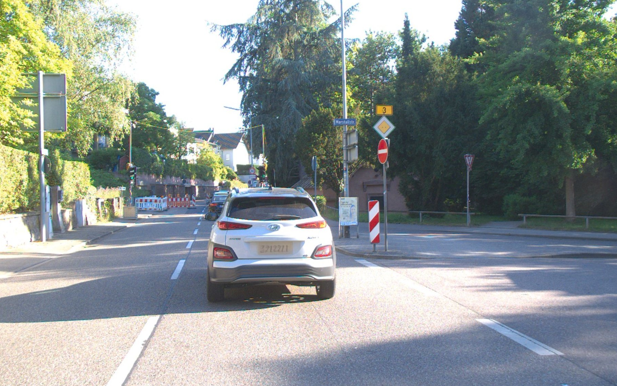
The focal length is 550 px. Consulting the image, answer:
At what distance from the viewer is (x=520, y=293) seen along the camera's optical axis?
8427mm

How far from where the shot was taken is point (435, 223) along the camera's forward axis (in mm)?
26784

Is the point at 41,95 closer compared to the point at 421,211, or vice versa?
the point at 41,95

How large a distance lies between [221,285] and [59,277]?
553 centimetres

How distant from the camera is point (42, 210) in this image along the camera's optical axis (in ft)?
68.6

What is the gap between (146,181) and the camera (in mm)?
65307

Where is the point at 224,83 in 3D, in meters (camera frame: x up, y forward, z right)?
(11.09, 58.66, -8.90)

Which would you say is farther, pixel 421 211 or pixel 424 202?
pixel 424 202

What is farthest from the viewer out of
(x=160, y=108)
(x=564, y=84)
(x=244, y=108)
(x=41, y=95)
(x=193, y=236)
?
(x=160, y=108)

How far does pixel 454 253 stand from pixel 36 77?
1454 cm

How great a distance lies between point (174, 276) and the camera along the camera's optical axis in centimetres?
1020

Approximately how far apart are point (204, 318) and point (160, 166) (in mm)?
68687

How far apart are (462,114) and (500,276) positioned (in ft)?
56.7

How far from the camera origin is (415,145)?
2752 centimetres

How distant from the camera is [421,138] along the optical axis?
2771cm

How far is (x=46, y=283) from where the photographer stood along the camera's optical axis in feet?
33.2

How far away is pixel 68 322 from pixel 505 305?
18.7 ft

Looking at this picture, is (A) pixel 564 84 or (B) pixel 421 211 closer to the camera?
(A) pixel 564 84

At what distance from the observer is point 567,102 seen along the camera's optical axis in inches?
1015

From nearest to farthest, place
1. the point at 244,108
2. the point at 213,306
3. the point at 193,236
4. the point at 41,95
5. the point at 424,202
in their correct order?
the point at 213,306 < the point at 41,95 < the point at 193,236 < the point at 424,202 < the point at 244,108

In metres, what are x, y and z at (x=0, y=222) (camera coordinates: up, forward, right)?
(-0.83, 16.36, -9.11)

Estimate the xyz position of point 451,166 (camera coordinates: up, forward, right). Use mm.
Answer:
(1230, 26595, 6892)

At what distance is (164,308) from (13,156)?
13.2 m
